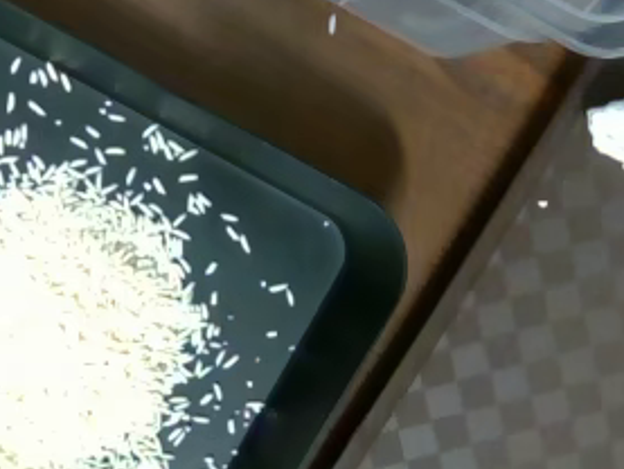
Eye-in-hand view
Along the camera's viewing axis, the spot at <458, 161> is twenty-seven centimetres out.
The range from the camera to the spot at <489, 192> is twenty-eight centimetres.
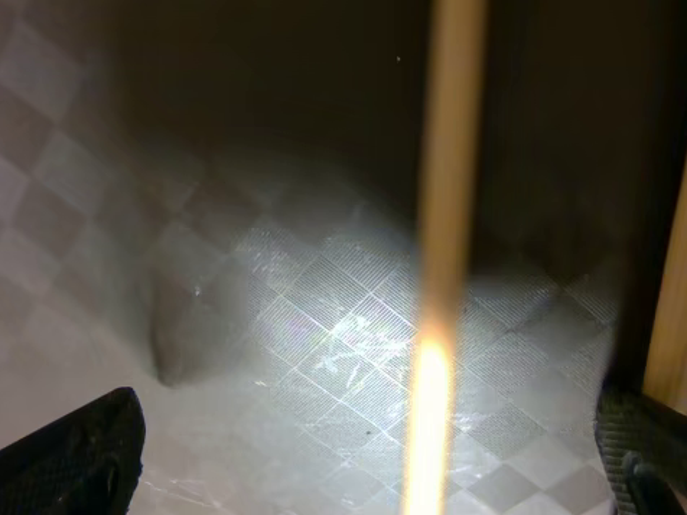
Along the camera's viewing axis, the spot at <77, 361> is eleven centimetres out.
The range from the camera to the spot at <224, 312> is ten centimetres.
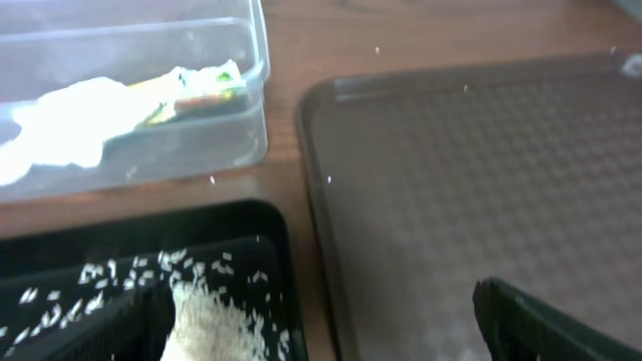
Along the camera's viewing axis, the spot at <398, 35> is forty centimetres out.
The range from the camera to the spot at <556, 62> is thirty-seven centimetres.
